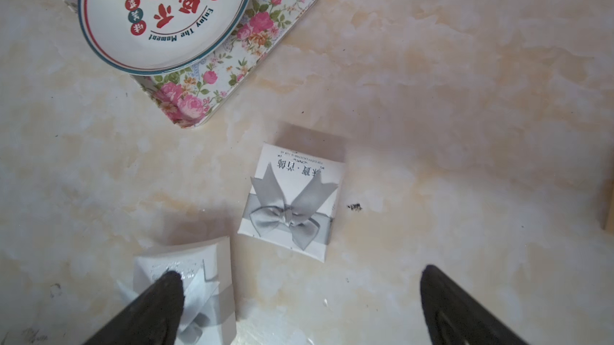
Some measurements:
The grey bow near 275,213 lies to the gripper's left.
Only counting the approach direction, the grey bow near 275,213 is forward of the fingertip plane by 8.8 cm.
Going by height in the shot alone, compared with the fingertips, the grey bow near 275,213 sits higher.
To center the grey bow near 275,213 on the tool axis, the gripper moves 2.2 cm to the left and 4.5 cm down.
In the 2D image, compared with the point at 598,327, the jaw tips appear higher.
